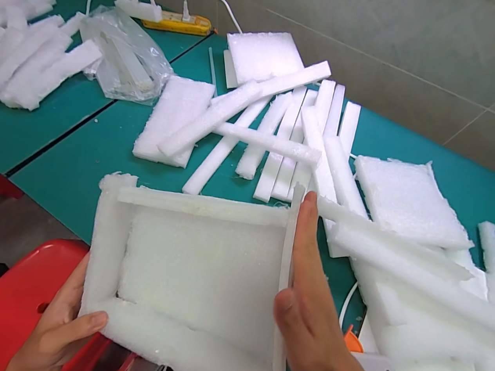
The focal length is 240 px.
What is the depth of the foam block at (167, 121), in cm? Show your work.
Edge pixels: (188, 78), (158, 162)
Real size ≈ 18.3 cm
Apparent size = √((188 - 158)² + (162 - 78)²) = 89 px
Depth = focal length · real size / apparent size = 240 · 18.3 / 89 = 49.3 cm
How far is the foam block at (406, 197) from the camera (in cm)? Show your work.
Edge pixels: (357, 157), (472, 245)
Real size ≈ 26.0 cm
Apparent size = √((472 - 357)² + (245 - 157)²) = 145 px
Depth = focal length · real size / apparent size = 240 · 26.0 / 145 = 43.0 cm
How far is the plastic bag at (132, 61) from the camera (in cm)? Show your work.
Edge pixels: (82, 19), (158, 96)
Real size ≈ 25.3 cm
Apparent size = √((158 - 82)² + (96 - 19)²) = 108 px
Depth = focal length · real size / apparent size = 240 · 25.3 / 108 = 56.2 cm
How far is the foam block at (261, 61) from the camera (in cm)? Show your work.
Edge pixels: (231, 59), (301, 59)
Real size ≈ 17.1 cm
Apparent size = 301 - 231 = 70 px
Depth = focal length · real size / apparent size = 240 · 17.1 / 70 = 58.6 cm
